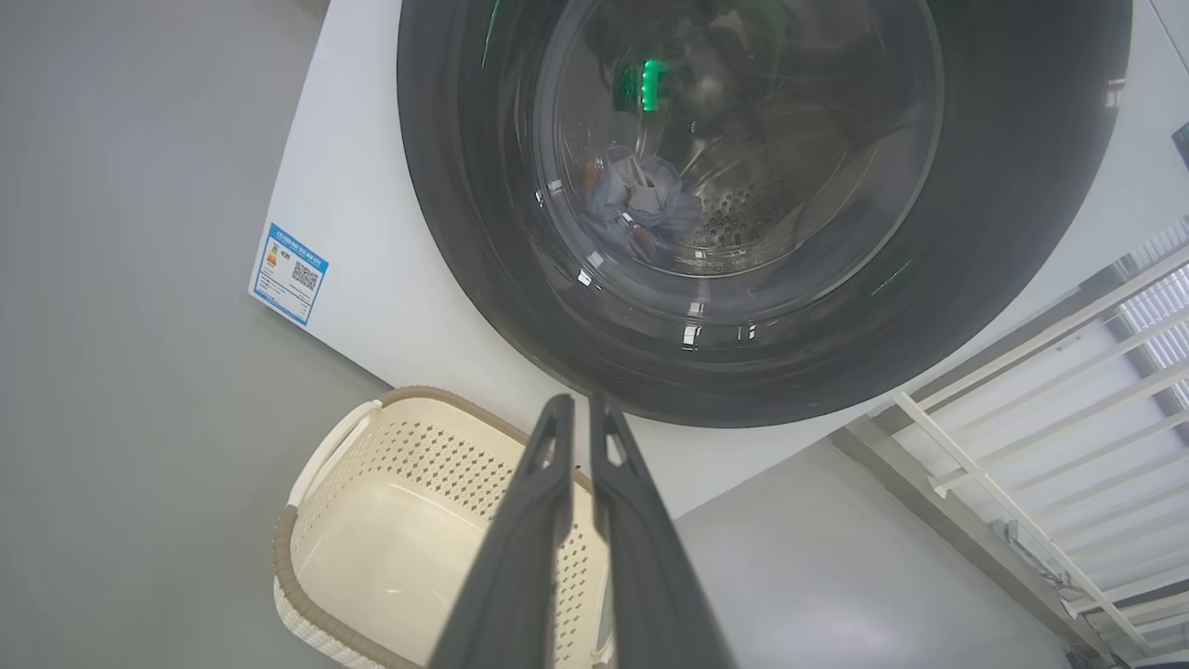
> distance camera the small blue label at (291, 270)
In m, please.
Roughly 0.478 m from the viewpoint.
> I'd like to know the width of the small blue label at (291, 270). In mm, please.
Looks like 72 mm.
